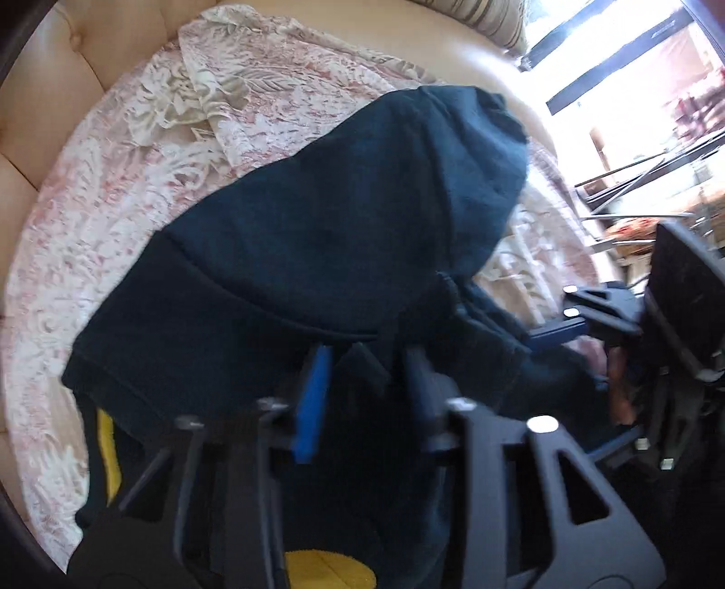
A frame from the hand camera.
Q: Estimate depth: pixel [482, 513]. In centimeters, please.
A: 3.9
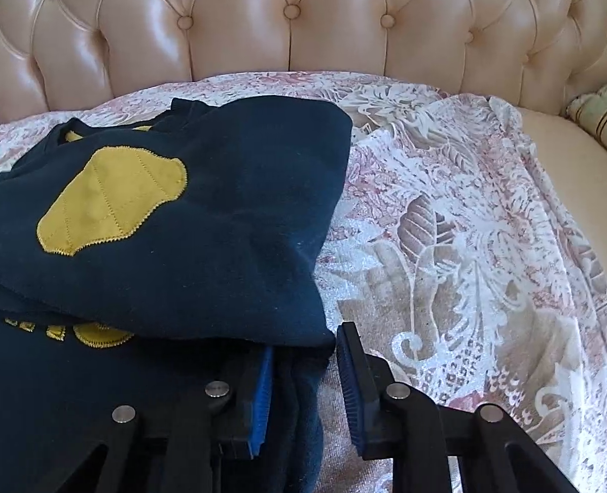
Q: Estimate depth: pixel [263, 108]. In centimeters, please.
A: 15.8
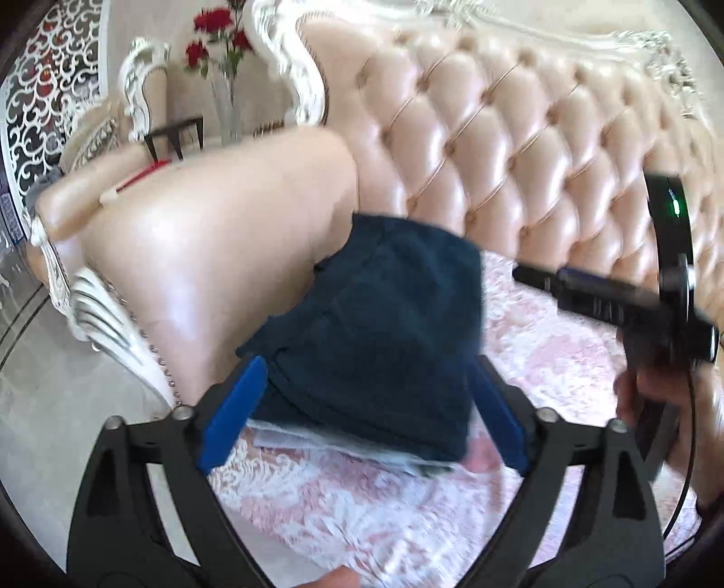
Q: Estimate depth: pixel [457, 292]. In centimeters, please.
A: 30.7
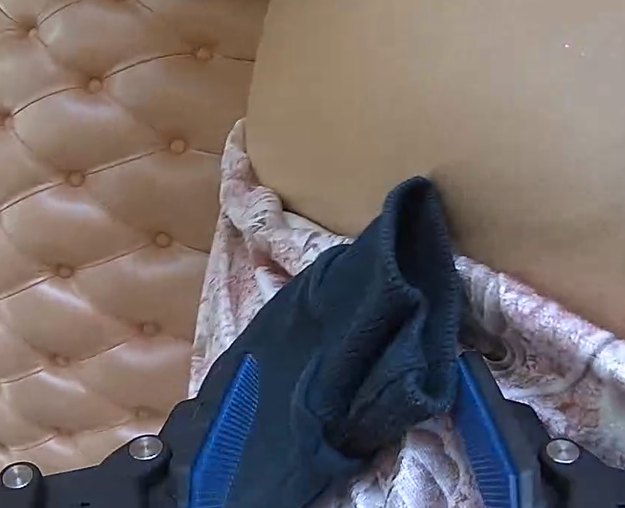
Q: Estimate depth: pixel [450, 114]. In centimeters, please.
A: 14.2
